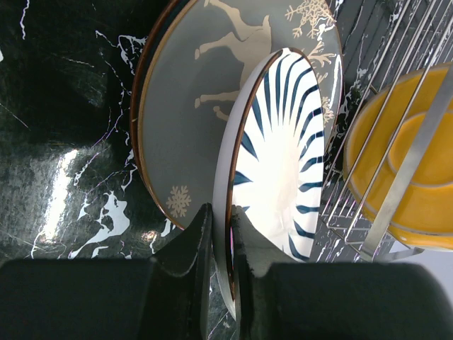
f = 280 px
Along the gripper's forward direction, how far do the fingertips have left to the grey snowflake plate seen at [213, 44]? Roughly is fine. 10 centimeters
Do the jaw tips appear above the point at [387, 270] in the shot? yes
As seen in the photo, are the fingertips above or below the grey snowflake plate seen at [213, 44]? below
